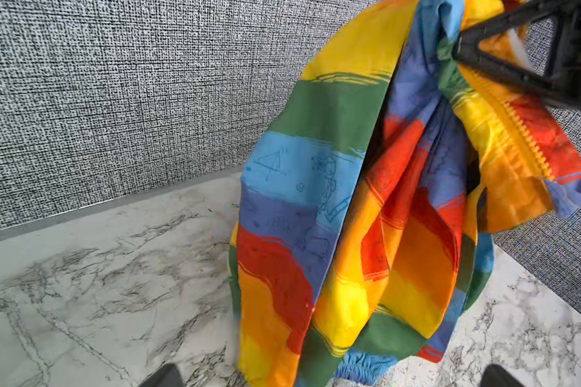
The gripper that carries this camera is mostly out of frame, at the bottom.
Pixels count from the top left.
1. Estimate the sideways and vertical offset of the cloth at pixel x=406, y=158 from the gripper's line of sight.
5.6 cm right, 1.8 cm up.
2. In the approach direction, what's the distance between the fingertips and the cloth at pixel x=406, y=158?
13.7 cm.
